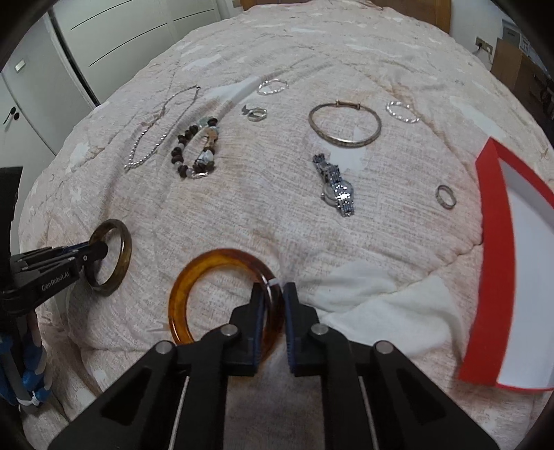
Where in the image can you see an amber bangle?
(194, 277)

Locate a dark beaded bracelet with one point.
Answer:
(179, 151)

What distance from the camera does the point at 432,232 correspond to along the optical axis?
0.381 feet

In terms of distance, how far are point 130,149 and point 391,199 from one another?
0.935ft

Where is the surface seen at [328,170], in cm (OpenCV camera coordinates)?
(3.9, -4.5, 14.6)

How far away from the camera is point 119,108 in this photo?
0.299 meters

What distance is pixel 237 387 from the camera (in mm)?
93

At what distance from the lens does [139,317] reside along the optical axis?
0.123 m

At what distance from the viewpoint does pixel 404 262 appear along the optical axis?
0.111m

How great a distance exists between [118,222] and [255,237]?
0.138m

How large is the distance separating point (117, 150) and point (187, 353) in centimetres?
28.5

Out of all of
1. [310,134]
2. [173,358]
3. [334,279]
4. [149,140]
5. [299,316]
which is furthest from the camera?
[149,140]

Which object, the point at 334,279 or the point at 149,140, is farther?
the point at 149,140

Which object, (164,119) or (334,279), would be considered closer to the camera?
(334,279)

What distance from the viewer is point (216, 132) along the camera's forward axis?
181 millimetres

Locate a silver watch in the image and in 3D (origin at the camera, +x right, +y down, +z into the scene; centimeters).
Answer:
[337, 188], at (4.4, -3.1, 13.9)

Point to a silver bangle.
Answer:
(344, 138)

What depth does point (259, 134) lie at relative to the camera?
6.80 inches

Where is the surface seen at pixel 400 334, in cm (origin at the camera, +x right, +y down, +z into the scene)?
(6.9, 5.5, 9.2)

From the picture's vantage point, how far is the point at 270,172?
152 millimetres

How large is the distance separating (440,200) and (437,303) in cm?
7.8
